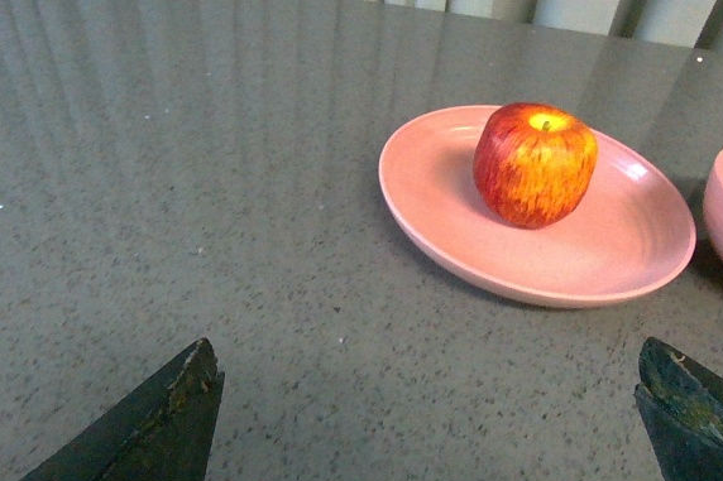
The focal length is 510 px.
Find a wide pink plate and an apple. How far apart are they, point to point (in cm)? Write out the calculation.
Wide pink plate: pixel (628, 239), depth ≈ 31.7 cm
Apple: pixel (535, 150), depth ≈ 27.9 cm
Difference across the image ≈ 8.7 cm
Depth difference = 31.7 - 27.9 = 3.8 cm
Distance = √(difference across the image² + depth difference²) = √(8.7² + 3.8²) = 9.5 cm
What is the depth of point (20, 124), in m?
0.372
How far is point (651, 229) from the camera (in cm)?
31.8
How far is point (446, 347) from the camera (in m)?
0.252
